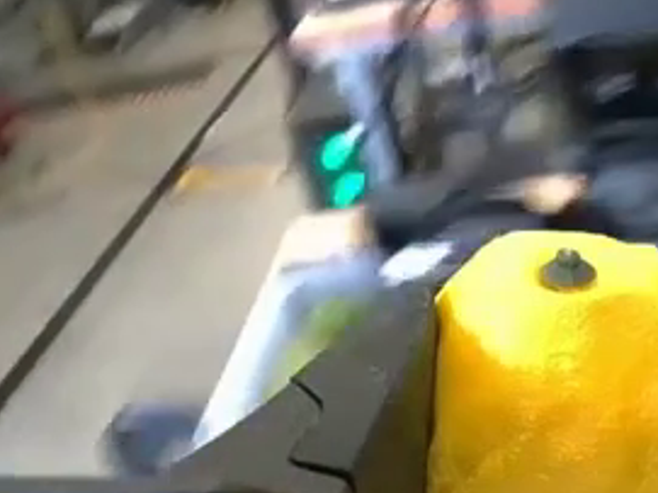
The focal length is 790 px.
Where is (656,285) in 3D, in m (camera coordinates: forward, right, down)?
(0.088, 0.038, 0.005)

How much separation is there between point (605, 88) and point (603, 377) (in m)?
0.146

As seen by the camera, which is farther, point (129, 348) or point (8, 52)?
point (8, 52)

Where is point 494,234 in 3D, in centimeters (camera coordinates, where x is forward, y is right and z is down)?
(22.6, 4.8, -0.3)

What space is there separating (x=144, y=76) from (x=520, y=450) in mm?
5186

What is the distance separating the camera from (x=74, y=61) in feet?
18.500

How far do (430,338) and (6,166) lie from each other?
14.363ft

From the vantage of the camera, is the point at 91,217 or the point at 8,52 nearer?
the point at 91,217

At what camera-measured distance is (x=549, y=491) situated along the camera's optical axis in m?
0.084

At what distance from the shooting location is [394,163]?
172.1 cm

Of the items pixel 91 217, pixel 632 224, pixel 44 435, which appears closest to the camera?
pixel 632 224

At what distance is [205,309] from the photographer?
246.3 centimetres

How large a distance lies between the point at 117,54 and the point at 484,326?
590.1cm

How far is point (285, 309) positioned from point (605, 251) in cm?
52.8

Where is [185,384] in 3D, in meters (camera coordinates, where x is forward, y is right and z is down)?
(2.161, -0.352, 0.351)

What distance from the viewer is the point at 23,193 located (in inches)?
148.75

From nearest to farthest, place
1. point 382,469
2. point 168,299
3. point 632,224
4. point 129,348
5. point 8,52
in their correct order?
point 382,469, point 632,224, point 129,348, point 168,299, point 8,52

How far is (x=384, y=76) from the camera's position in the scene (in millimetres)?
1648

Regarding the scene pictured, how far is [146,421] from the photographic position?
1.835ft

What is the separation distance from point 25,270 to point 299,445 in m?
3.199

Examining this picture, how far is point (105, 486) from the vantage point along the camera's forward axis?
0.038 m

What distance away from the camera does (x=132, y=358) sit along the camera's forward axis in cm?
236.0

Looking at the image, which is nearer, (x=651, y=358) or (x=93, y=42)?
(x=651, y=358)
